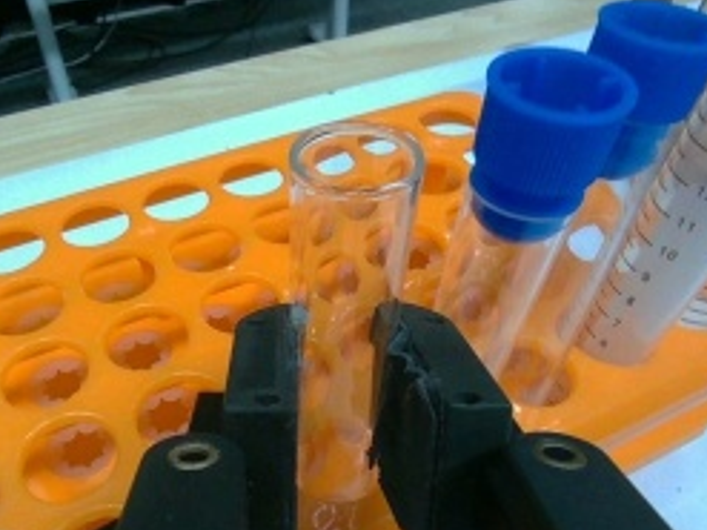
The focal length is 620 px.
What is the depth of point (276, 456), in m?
0.08
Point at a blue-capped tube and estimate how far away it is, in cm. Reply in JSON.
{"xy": [559, 93], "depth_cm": 6.6}
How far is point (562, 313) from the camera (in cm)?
10.4
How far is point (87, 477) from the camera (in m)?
0.12
